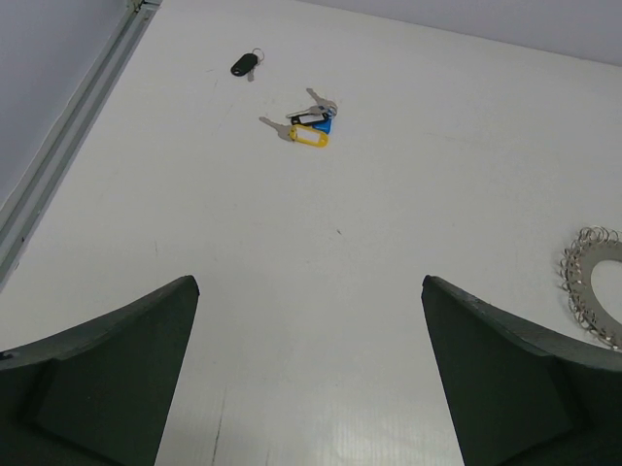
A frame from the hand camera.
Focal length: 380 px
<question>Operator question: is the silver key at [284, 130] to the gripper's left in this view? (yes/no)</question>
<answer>yes</answer>
